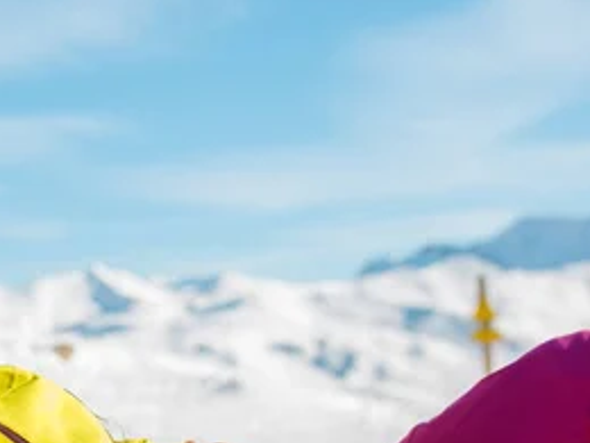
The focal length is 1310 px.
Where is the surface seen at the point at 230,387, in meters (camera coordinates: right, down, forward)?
(-0.77, 1.95, 15.48)

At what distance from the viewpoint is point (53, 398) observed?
3.07 meters

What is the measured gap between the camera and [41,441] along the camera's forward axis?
9.43ft

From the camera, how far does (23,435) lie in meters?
2.85

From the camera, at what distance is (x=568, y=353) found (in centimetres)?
268

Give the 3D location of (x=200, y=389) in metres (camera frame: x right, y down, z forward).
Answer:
(-1.14, 2.03, 15.83)

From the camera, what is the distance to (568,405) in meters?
2.66

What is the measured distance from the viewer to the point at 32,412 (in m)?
2.96

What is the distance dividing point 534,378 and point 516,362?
0.17ft

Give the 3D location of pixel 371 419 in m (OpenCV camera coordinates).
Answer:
(0.78, 2.06, 13.89)

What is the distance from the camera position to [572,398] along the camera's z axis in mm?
2652

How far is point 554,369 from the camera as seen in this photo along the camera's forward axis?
2672 millimetres

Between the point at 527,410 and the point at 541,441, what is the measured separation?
0.07 meters

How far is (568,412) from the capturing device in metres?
2.65
